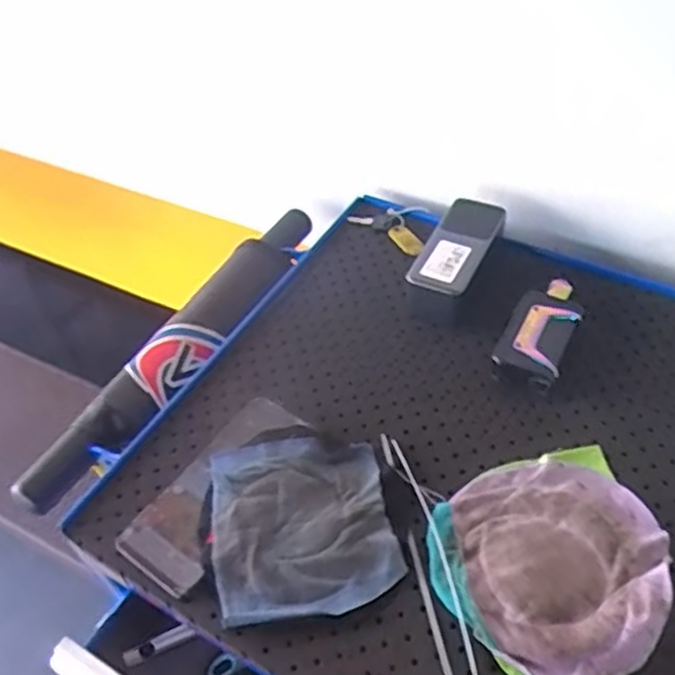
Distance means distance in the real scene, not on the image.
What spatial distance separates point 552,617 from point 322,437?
215mm

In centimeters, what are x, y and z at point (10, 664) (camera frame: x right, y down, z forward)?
(-76.6, 76.6, 164.7)

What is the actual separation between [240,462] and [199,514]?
1.96 inches

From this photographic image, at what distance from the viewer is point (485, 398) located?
59.5 cm

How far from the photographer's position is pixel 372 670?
0.459m

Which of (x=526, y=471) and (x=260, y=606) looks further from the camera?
(x=526, y=471)

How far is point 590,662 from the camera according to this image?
17.12 inches

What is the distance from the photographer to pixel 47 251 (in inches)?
68.99

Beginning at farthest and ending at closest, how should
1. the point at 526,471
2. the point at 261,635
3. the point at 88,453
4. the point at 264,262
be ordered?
1. the point at 264,262
2. the point at 88,453
3. the point at 526,471
4. the point at 261,635

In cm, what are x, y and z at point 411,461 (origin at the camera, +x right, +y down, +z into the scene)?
(5.8, 9.8, 55.9)

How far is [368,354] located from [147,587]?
267mm

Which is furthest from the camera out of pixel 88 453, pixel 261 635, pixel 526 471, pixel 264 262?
pixel 264 262

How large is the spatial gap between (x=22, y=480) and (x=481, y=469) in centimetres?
39.5

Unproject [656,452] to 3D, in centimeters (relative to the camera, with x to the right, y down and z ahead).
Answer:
(24.8, 8.9, 54.7)

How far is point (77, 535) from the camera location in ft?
1.777

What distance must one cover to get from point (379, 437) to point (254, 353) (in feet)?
0.491

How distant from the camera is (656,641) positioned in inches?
17.12

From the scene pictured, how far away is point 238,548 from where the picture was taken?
50.7cm

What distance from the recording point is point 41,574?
1798mm

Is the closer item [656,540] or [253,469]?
[656,540]

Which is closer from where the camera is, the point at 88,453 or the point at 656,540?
the point at 656,540

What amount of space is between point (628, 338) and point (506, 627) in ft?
0.967

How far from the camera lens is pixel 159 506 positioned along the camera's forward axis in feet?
1.808
